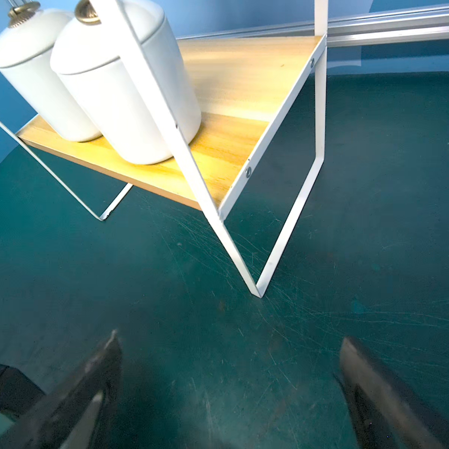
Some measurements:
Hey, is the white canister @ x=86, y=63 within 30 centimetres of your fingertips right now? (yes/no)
yes
